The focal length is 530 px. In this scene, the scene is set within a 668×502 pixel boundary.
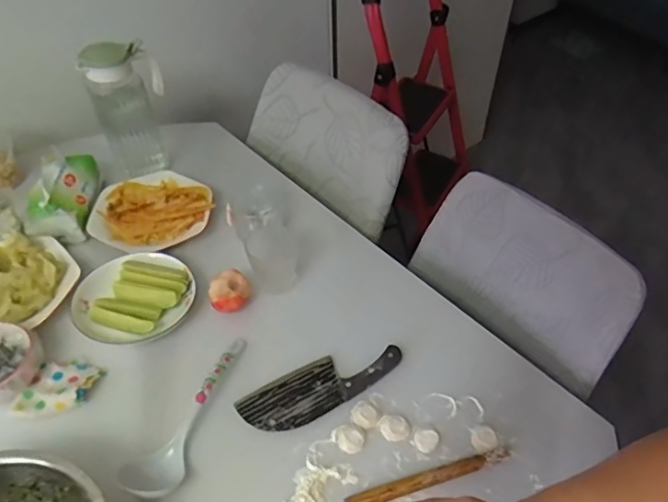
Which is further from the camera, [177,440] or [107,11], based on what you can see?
[107,11]

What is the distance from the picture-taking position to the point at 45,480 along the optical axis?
676 mm

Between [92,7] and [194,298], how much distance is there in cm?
109.3

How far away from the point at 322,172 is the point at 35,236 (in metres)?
0.546

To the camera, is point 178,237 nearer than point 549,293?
No

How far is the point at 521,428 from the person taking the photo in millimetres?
747

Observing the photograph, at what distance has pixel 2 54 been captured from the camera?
1.620 m

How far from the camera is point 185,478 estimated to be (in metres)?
0.722

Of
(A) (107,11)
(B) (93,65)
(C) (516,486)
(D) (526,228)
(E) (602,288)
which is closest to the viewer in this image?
(C) (516,486)

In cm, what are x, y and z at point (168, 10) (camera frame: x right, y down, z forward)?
(-45.3, -67.5, 160.7)

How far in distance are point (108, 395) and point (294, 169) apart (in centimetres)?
63.9

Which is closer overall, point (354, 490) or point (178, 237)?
point (354, 490)

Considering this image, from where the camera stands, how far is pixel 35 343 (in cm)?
83.4

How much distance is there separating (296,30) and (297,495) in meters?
1.284

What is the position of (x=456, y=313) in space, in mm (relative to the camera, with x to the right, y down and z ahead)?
(210, 108, 878)

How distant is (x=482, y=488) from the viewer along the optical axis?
0.688 meters

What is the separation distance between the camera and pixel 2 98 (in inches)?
66.11

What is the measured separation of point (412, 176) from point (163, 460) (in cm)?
111.7

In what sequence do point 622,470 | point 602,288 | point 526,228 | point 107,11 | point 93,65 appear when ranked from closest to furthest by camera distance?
point 622,470 → point 602,288 → point 526,228 → point 93,65 → point 107,11

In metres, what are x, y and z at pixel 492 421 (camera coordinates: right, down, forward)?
(0.238, 0.256, 0.759)

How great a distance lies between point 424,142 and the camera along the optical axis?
188.3cm

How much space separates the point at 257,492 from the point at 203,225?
0.498 meters

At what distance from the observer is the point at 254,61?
1600 mm
